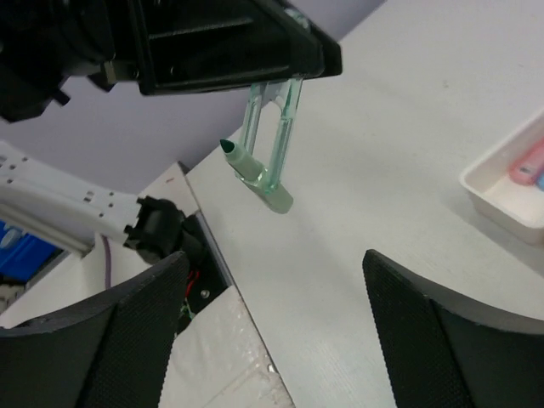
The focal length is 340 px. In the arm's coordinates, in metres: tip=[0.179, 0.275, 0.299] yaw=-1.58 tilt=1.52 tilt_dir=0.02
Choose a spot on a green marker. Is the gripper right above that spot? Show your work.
Green marker: at (252, 172)
Going straight down, the gripper lands at: (411, 367)
Error right in the image ~ -0.006 m
Error up in the image ~ 0.039 m
Image right, in the arm's axes = (cos(yaw), sin(yaw)) = (cos(-1.58), sin(-1.58)) = (-0.009, -1.000)
Image up, in the arm's axes = (-sin(yaw), cos(yaw)) = (1.000, -0.009)
Move = error right * image right + error up * image up = -0.006 * (-0.009, -1.000) + 0.039 * (1.000, -0.009) = (0.039, 0.006) m
Goal = tip + move = (0.179, 0.275) + (0.039, 0.006) = (0.218, 0.281) m
Length of the move = sqrt(0.039**2 + 0.006**2) = 0.039 m
Lined up (within 0.02 m)? 0.039 >= 0.02, so no
